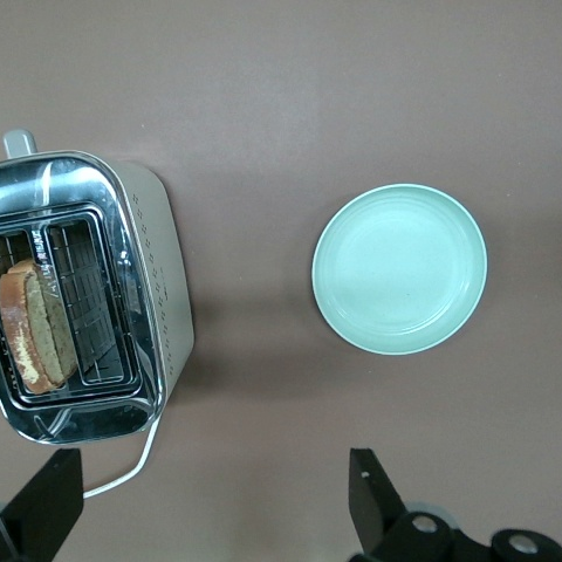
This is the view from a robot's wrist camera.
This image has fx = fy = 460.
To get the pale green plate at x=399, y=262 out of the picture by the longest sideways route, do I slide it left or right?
left
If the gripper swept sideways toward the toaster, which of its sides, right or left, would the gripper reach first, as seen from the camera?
right
